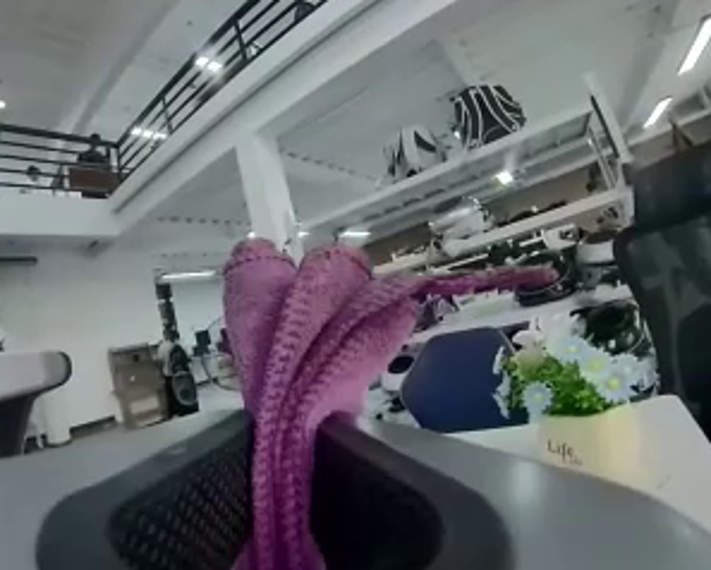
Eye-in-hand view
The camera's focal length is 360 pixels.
### Depth estimate for the spot at pixel (132, 401), please. [m]
About 4.52 meters.

### Report the point-to-point distance between the spot at pixel (132, 401) and the spot at pixel (274, 123). [m]
About 4.45 meters.

### So how far away from us is the spot at pixel (228, 58) in this picture in m?
About 2.79 meters.

### Is the spot at pixel (274, 123) or is the spot at pixel (58, 183) the farther one from the camera?
The spot at pixel (58, 183).

